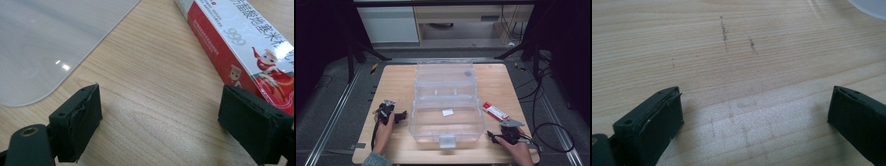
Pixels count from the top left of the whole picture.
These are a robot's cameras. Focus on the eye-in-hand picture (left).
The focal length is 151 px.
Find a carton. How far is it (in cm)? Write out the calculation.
Position in the image: (249, 44)
Endpoints: (219, 74), (270, 23)
Span in the image = √((270 - 219)² + (74 - 23)²) = 72 px
Actual span ≈ 5.1 cm
Distance = focal length · actual span / span in the image = 151 · 5.1 / 72 = 10.7 cm
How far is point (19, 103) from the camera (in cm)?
10.7
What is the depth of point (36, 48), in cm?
13.1
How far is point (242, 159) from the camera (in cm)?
8.8
